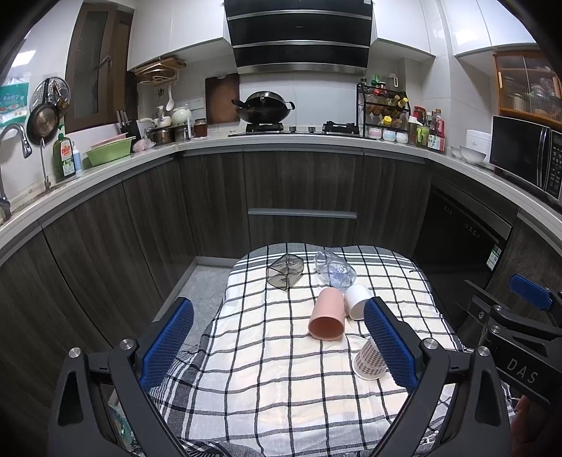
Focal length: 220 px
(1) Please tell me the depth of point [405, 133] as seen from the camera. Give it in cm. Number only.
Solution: 109.0
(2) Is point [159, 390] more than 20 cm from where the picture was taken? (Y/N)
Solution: Y
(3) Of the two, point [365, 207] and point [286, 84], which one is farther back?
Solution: point [286, 84]
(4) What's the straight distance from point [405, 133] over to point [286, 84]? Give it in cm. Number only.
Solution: 89.1
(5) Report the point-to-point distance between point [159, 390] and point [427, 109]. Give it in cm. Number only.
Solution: 184.0
